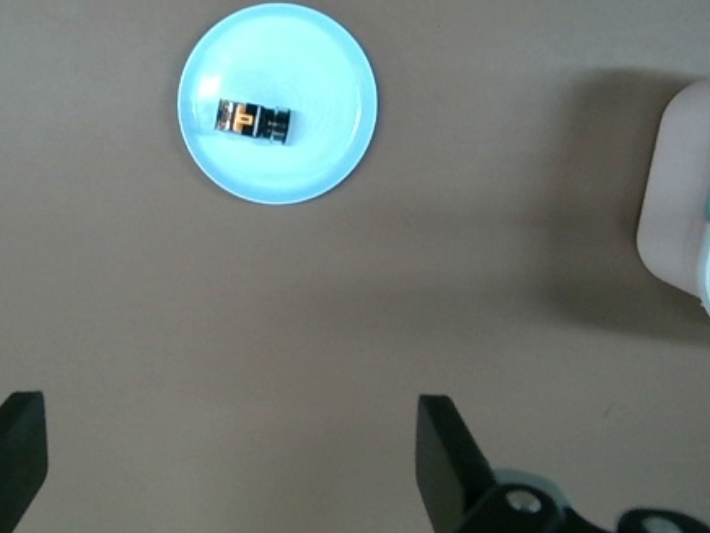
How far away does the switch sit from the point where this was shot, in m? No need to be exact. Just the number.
0.57
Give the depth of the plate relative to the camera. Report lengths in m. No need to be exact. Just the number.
0.61
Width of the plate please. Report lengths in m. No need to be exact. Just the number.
0.19
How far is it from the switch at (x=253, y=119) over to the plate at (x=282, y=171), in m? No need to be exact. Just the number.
0.07
